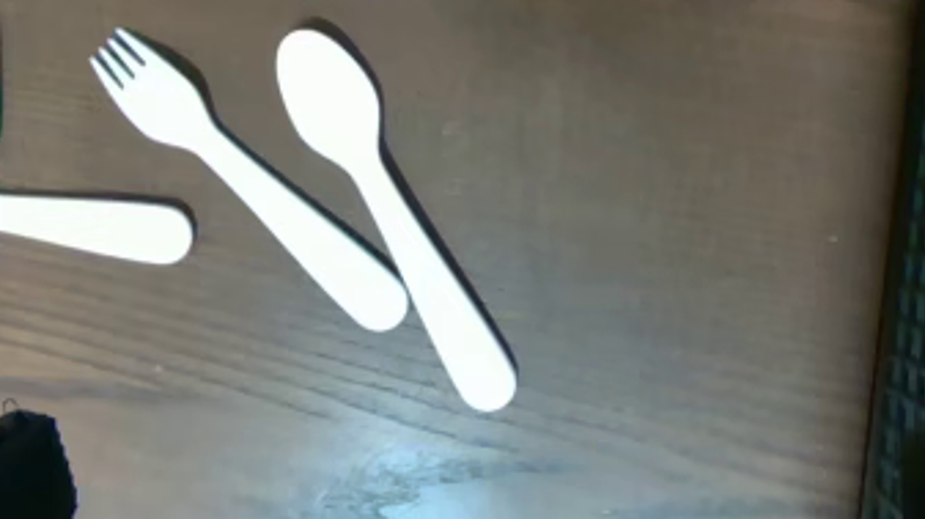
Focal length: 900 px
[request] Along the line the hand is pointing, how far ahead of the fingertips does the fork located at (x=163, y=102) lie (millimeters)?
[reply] 249 millimeters
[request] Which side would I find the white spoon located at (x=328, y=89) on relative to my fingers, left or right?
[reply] left
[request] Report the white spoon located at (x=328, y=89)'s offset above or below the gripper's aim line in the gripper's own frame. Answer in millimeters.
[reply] down 59 millimeters
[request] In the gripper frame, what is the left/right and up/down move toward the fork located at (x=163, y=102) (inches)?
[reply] left 4.7 inches, down 2.6 inches
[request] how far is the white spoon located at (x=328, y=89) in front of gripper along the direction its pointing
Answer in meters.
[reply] 0.248 meters
